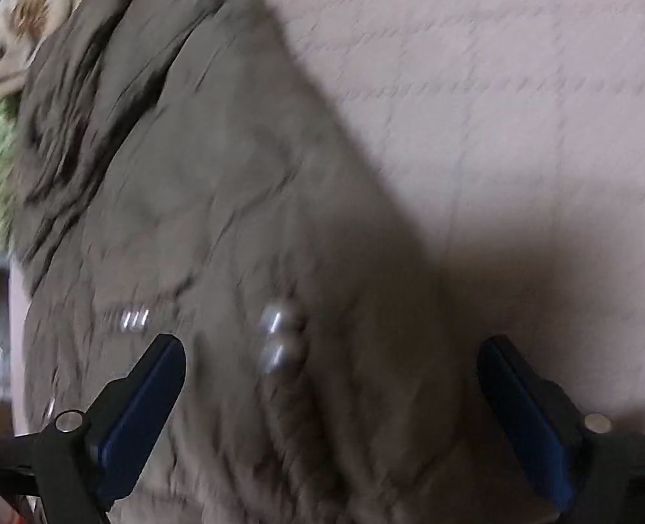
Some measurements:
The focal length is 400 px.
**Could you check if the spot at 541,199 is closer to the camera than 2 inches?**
Nope.

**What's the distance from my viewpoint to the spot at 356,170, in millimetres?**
142 millimetres.

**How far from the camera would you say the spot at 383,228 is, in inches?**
5.0 inches.

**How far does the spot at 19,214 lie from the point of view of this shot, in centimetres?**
40.2 centimetres.

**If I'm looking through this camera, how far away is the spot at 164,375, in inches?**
3.9 inches.

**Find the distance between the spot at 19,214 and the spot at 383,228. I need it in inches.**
19.6 inches.

